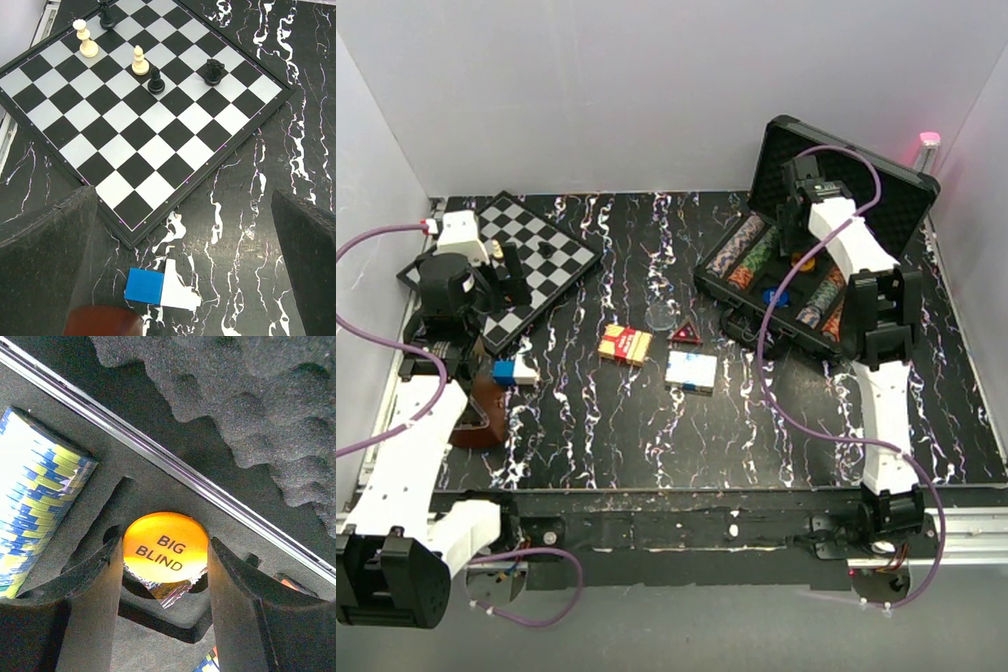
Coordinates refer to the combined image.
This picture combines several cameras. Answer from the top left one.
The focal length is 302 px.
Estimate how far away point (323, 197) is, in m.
0.400
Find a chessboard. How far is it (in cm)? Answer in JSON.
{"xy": [132, 95], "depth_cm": 41.7}
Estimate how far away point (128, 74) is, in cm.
42.9
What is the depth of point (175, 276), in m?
0.328
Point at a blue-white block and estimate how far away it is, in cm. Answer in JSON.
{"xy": [159, 290], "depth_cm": 32.1}
